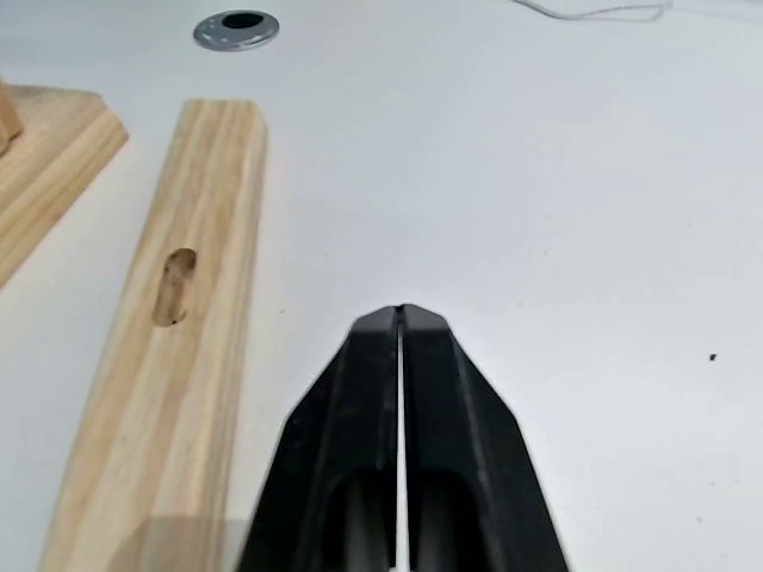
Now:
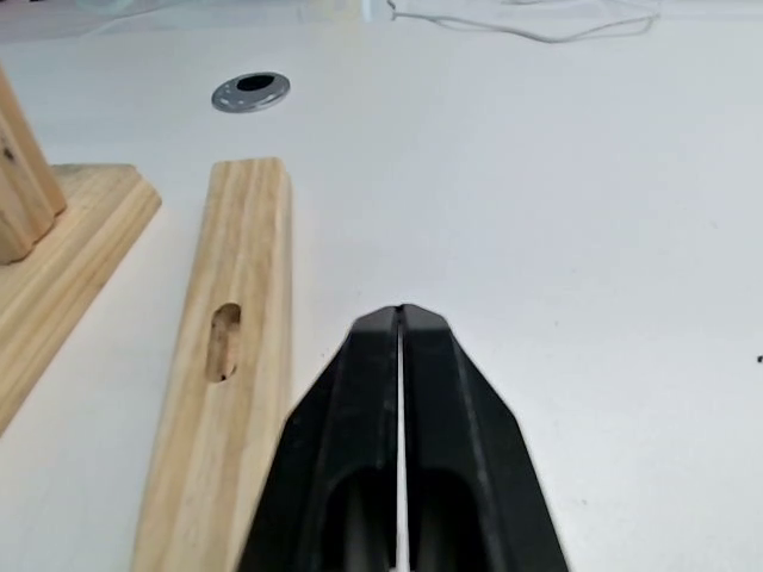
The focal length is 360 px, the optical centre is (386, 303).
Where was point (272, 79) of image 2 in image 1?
[261, 19]
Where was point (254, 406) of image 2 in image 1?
[200, 353]
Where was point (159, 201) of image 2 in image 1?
[125, 135]
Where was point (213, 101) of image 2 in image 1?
[195, 36]
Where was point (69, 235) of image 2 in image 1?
[23, 161]
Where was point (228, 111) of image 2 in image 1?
[209, 48]
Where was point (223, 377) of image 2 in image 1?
[173, 322]
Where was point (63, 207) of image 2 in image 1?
[19, 131]
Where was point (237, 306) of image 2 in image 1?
[193, 252]
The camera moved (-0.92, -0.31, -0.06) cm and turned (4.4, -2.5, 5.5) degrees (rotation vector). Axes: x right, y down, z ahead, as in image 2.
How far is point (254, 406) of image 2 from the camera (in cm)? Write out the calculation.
Match in image 1: (200, 353)
Lens distortion: small
Without the rotation = (200, 353) rotated by (-4.4, 2.5, -5.5) degrees = (224, 397)
Shift in x = 224 - 254 = -30 px
Pixels from centre = 224 - 386 = -162 px
Depth = (focal length * move right - pixels from centre * move ahead) / shift = (360 * (-0.92) - (-162) * (-0.06)) / (-30) = (-331.2 - 9.72) / (-30) = -340.92 / (-30) = 11.4 cm
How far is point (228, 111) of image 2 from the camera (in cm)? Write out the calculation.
Match in image 1: (209, 48)
Lens distortion: small
Without the rotation = (209, 48) rotated by (-4.4, 2.5, -5.5) degrees = (215, 108)
Shift in x = 215 - 228 = -13 px
Pixels from centre = 215 - 386 = -171 px
Depth = (focal length * move right - pixels from centre * move ahead) / shift = (360 * (-0.92) - (-171) * (-0.06)) / (-13) = (-331.2 - 10.26) / (-13) = -341.46 / (-13) = 26.3 cm
